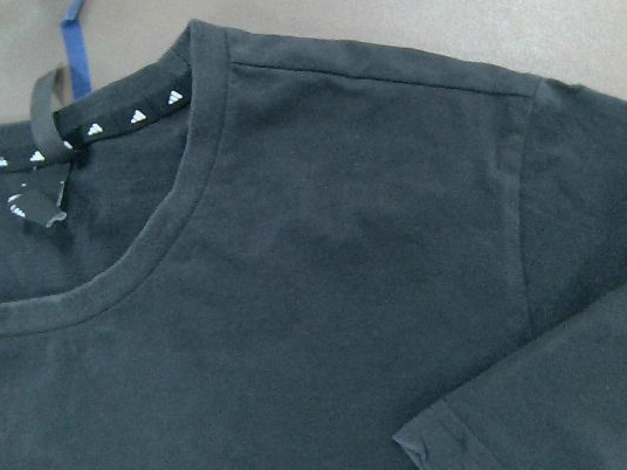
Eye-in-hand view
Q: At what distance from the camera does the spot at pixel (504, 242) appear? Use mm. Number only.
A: 211
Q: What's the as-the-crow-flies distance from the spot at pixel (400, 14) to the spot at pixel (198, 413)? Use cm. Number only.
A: 19.0
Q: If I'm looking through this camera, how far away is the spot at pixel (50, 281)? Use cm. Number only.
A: 24.3
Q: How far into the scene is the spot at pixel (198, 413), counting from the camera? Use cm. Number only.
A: 22.7
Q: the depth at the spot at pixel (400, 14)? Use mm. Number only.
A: 231
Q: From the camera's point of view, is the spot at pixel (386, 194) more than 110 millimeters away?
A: yes
